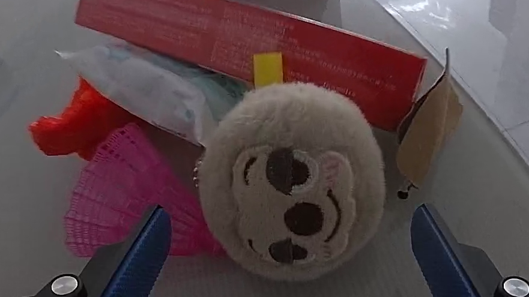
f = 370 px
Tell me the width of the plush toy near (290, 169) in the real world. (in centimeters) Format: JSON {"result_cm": 6.5}
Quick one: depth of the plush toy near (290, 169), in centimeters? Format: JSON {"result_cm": 11.6}
